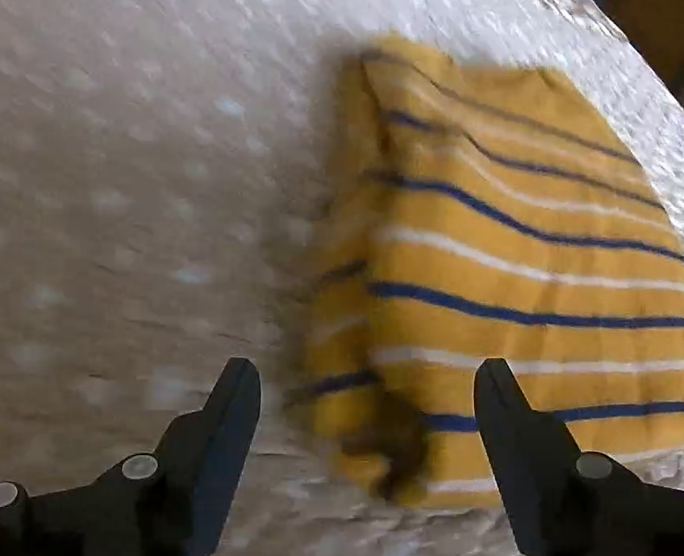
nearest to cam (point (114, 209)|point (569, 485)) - Point (569, 485).
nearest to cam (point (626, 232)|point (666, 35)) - Point (626, 232).
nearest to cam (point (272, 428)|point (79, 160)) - Point (272, 428).
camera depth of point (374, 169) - 21.5 centimeters.
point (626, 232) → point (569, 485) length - 19.9 centimeters.
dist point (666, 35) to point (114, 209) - 306.2 centimeters.
